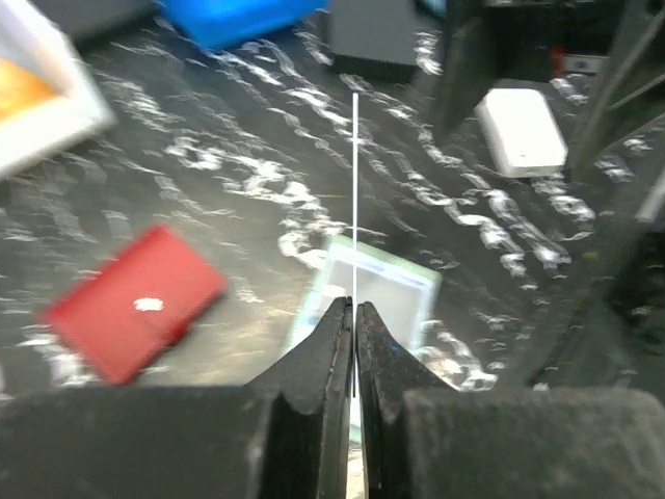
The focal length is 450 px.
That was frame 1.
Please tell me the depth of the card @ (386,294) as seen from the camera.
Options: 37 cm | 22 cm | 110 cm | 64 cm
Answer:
37 cm
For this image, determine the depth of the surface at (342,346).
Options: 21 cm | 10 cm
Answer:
10 cm
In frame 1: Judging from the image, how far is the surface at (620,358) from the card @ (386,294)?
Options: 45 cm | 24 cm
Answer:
24 cm
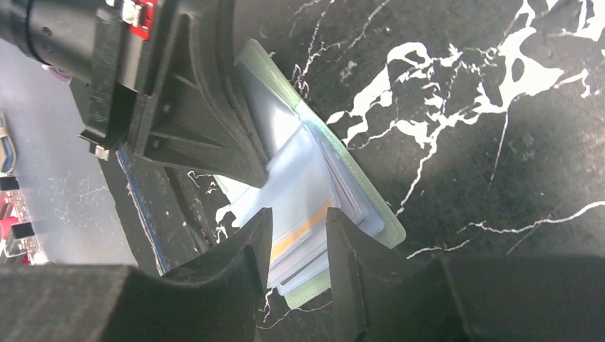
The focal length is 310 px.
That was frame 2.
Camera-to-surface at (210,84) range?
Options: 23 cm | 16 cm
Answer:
16 cm
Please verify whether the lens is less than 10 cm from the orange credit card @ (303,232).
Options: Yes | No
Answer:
No
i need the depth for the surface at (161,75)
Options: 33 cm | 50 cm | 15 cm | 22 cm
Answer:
15 cm
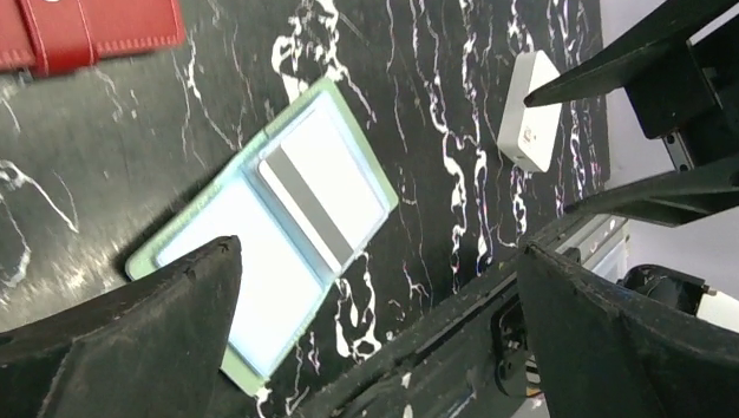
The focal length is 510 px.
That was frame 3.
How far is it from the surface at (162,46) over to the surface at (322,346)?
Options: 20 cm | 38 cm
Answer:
20 cm
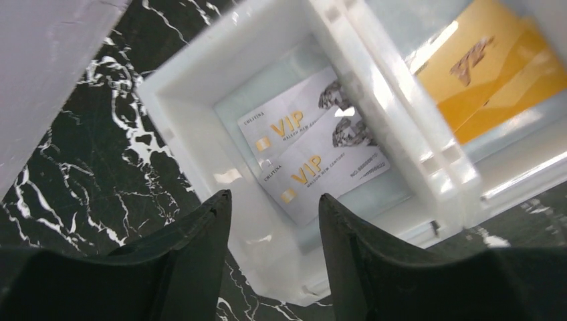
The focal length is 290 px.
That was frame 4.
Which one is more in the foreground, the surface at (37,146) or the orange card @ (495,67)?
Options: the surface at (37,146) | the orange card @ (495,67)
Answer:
the orange card @ (495,67)
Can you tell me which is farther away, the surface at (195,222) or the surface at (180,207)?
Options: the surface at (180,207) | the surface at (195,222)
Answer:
the surface at (180,207)
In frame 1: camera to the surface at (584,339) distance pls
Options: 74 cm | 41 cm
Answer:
41 cm
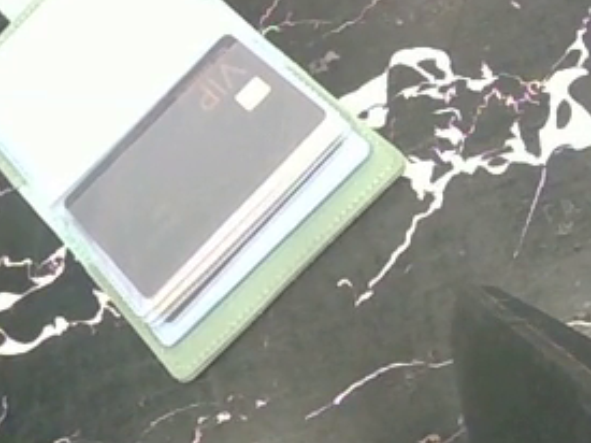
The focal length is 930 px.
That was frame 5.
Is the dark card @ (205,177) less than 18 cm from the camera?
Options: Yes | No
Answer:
No
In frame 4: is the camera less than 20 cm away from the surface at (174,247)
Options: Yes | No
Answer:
Yes
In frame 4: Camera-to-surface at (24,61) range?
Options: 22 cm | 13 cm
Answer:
22 cm
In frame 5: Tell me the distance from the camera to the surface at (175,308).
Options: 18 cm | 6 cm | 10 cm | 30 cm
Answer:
30 cm
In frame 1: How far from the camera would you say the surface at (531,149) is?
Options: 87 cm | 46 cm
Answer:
46 cm
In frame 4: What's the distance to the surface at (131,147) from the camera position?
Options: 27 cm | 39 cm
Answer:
27 cm
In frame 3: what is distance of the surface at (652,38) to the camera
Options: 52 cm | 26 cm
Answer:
26 cm
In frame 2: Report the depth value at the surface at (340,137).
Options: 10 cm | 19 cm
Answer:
19 cm
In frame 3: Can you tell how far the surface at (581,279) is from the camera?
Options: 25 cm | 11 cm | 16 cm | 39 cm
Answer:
11 cm
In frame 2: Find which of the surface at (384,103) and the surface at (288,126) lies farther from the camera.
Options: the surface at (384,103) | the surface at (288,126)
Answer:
the surface at (288,126)
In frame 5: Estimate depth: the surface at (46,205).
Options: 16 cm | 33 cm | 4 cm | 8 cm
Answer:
33 cm
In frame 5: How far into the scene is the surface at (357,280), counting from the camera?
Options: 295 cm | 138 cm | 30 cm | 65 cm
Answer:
30 cm
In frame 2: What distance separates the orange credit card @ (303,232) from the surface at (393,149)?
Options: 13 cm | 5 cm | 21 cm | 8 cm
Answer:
8 cm
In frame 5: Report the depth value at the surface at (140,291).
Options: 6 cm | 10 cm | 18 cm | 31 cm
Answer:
31 cm
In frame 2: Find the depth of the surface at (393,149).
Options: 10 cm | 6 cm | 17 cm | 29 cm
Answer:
17 cm
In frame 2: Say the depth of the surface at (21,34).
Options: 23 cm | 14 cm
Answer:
14 cm
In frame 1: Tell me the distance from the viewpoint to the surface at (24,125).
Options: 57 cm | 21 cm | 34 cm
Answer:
34 cm
